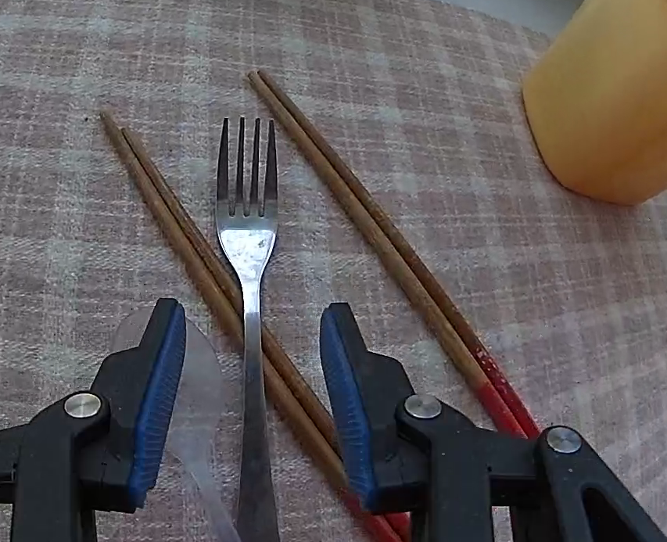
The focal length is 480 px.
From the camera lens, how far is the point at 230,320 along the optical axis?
0.550ft

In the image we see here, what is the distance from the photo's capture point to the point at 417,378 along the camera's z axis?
0.635ft

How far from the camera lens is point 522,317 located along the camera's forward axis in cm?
22.6

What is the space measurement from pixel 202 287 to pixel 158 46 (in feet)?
0.387

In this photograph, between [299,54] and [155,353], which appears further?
[299,54]

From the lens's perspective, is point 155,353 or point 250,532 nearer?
point 155,353

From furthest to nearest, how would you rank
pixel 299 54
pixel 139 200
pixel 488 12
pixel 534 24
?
pixel 534 24
pixel 488 12
pixel 299 54
pixel 139 200

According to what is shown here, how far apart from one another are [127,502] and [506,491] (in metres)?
0.063

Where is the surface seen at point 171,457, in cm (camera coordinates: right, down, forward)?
(-5.1, 6.5, 14.8)

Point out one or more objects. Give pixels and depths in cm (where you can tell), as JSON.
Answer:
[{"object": "fork", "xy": [252, 278], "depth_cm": 17.4}, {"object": "clear plastic spoon", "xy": [204, 418]}]

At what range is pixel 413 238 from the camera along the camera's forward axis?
21.4 centimetres

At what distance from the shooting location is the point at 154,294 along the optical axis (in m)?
0.163

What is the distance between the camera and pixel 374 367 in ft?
0.319

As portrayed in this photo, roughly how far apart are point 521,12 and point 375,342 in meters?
0.319

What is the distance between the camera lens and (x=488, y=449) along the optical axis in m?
0.080

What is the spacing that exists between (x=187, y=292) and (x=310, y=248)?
0.172 feet

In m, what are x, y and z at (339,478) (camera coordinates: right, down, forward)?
(0.005, 0.076, 0.165)

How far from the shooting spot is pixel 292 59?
222 millimetres
